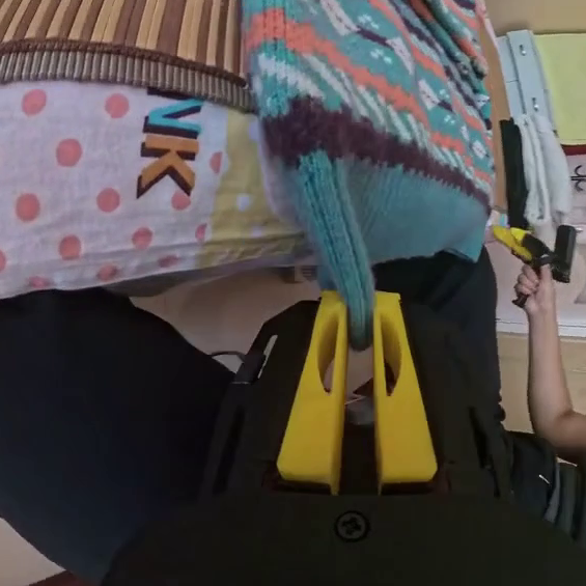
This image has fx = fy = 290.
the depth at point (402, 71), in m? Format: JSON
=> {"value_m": 0.20}
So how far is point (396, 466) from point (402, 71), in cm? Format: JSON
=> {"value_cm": 28}
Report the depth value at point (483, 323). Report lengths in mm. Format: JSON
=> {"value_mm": 588}
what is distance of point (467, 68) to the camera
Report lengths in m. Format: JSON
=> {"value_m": 0.39}
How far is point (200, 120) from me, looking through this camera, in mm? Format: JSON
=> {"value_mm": 124}
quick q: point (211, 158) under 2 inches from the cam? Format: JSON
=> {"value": false}
